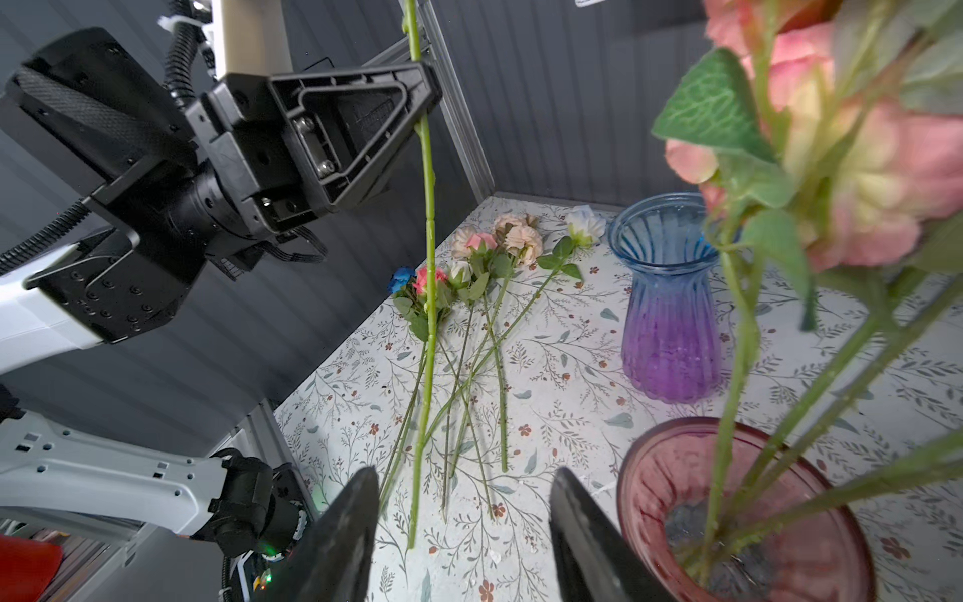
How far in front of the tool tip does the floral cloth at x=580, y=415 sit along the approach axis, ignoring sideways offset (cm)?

26.7 centimetres

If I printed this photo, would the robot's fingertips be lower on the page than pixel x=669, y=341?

Yes

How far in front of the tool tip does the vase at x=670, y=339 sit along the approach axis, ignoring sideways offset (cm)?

22.3 centimetres

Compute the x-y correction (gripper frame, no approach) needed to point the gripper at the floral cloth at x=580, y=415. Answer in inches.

6.2 inches right / 9.7 inches down

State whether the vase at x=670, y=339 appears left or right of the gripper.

Right

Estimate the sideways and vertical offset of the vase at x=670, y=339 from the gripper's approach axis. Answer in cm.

21.4 centimetres right / 10.7 centimetres down

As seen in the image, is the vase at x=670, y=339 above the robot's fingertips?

Yes

